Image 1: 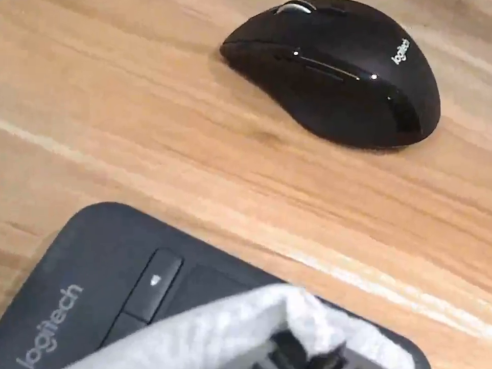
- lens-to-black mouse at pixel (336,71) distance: 8.1 inches
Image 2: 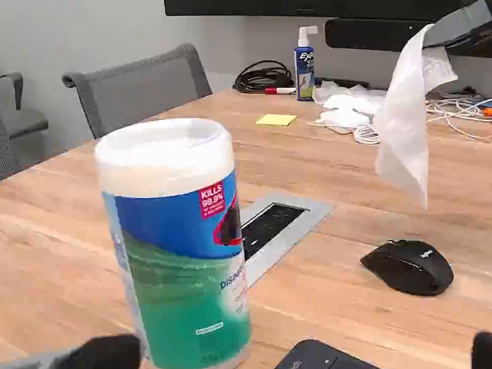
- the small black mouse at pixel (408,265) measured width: 3.3 inches
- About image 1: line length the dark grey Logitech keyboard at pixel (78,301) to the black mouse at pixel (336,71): 5.2 inches
